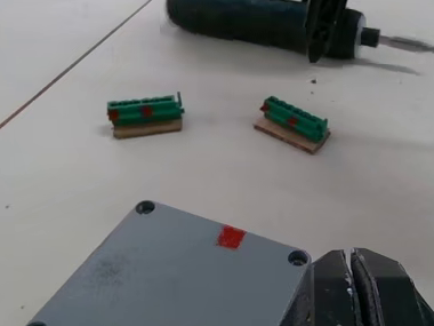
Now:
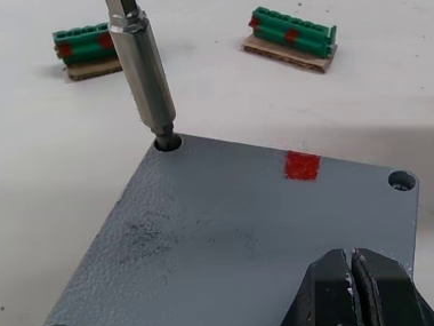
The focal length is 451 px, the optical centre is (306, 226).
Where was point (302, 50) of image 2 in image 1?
[299, 134]
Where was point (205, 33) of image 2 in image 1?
[227, 110]
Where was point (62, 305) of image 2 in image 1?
[44, 310]
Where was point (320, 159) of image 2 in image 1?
[245, 234]
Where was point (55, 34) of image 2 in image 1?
[109, 103]
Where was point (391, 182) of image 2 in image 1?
[291, 258]
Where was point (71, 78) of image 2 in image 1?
[115, 136]
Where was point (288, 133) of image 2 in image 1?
[269, 202]
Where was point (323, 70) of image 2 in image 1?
[312, 152]
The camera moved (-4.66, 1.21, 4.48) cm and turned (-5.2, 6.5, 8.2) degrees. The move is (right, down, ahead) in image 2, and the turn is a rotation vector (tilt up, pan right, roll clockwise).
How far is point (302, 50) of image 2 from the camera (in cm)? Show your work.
Same point in image 1: (299, 134)
Lens distortion: small
Without the rotation = (299, 134) rotated by (5.2, -6.5, -8.2) degrees = (230, 95)
Parallax in x = 230 - 302 = -72 px
Pixels from centre = 230 - 306 = -76 px
Depth = (focal length × move right - pixels from centre × move ahead) / parallax = (451 × (-4.66) - (-76) × 4.48) / (-72) = (-2101.66 - (-340.48)) / (-72) = -1761.18 / (-72) = 24.5 cm
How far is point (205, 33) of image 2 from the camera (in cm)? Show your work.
Same point in image 1: (227, 110)
Lens distortion: small
Without the rotation = (227, 110) rotated by (5.2, -6.5, -8.2) degrees = (150, 78)
Parallax in x = 150 - 205 = -55 px
Pixels from centre = 150 - 306 = -156 px
Depth = (focal length × move right - pixels from centre × move ahead) / parallax = (451 × (-4.66) - (-156) × 4.48) / (-55) = (-2101.66 - (-698.88)) / (-55) = -1402.78 / (-55) = 25.5 cm
